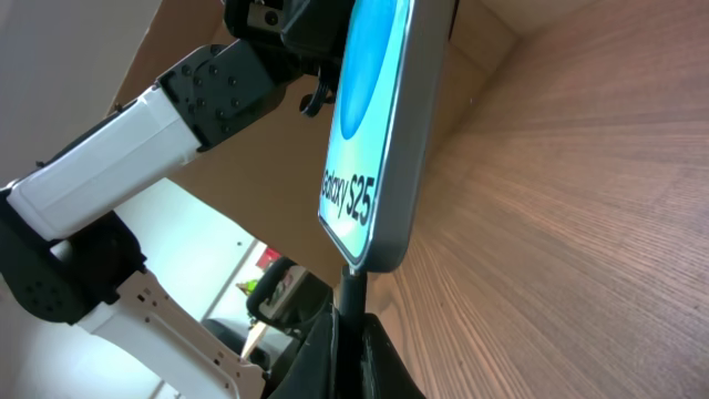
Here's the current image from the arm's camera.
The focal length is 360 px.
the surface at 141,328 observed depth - 338 mm
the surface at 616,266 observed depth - 298 mm
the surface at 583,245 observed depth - 340 mm
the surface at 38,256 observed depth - 292 mm
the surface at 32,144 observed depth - 1922 mm
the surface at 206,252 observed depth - 2349 mm
